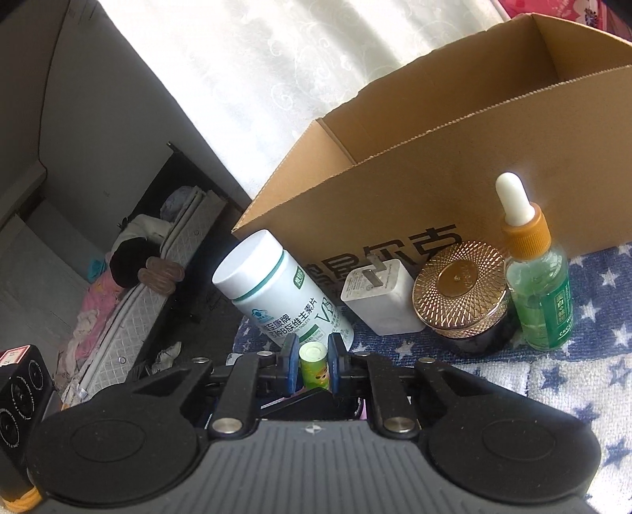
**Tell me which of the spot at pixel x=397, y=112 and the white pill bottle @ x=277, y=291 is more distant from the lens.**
the spot at pixel x=397, y=112

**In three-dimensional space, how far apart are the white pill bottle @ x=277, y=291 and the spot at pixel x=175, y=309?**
72.9 in

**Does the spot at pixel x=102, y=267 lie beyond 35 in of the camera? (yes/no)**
yes

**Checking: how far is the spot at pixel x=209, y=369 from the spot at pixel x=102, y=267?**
93.9 in

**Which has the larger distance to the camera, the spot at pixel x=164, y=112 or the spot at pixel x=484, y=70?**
the spot at pixel x=164, y=112

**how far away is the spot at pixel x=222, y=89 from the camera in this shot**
17.2 in

